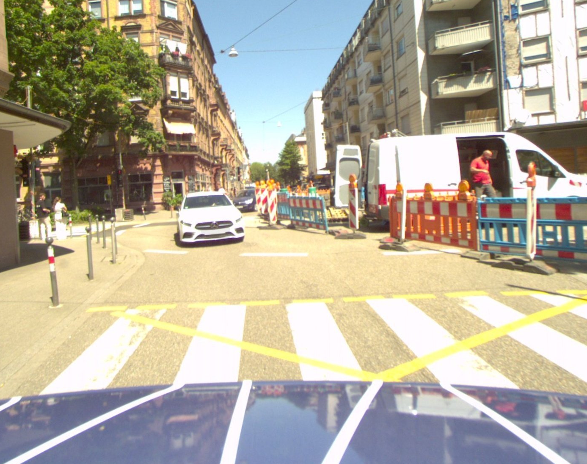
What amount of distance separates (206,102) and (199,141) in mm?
8792

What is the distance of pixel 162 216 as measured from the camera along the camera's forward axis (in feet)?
82.3

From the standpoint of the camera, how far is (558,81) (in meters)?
21.3

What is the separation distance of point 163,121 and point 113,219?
28.8 ft

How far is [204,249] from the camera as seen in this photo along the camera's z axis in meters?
10.3

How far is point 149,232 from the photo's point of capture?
50.8ft

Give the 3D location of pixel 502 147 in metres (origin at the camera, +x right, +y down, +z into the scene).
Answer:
(5.60, -2.36, 11.08)

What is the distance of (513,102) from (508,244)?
1620 centimetres

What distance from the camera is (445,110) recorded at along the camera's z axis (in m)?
24.4

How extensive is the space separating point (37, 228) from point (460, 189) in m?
14.0

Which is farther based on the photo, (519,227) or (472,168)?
(472,168)

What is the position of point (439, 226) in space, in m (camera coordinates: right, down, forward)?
(3.24, -0.17, 9.29)

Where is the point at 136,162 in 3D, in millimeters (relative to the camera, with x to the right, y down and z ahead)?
(-12238, -5368, 28182)

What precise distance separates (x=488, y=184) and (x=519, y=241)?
1.57 m

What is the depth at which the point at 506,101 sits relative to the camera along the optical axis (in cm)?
2231

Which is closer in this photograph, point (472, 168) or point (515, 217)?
point (515, 217)

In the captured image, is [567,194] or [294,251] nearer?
[294,251]

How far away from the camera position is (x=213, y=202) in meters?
11.8

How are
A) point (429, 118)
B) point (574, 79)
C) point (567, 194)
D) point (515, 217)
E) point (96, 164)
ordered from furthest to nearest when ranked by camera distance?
point (96, 164) → point (429, 118) → point (574, 79) → point (567, 194) → point (515, 217)

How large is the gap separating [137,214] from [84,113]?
853 centimetres

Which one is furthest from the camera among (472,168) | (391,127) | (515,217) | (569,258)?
(391,127)

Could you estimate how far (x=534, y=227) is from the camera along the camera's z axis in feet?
21.9

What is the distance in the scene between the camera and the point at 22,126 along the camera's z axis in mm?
6639
